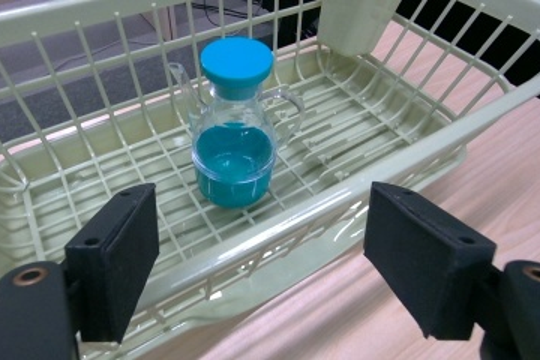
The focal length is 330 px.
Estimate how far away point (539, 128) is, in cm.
38.6
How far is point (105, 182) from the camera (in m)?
0.282
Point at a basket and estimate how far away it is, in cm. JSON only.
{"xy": [15, 189], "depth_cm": 26.5}
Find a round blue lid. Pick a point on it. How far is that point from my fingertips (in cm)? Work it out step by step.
Where the fingertips would meet: pixel (264, 201), depth: about 11.4 cm
Round blue lid: pixel (236, 56), depth: about 19.0 cm
Ahead = object depth - fingertip depth = 19.0 - 11.4 = 7.6 cm
Right of the fingertips: about -1.0 cm
Down from the fingertips: about -8.0 cm
Distance = sqrt(ahead^2 + right^2 + down^2) = sqrt(7.6^2 + (-1.0)^2 + (-8.0)^2) = 11.1 cm
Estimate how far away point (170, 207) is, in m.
0.271
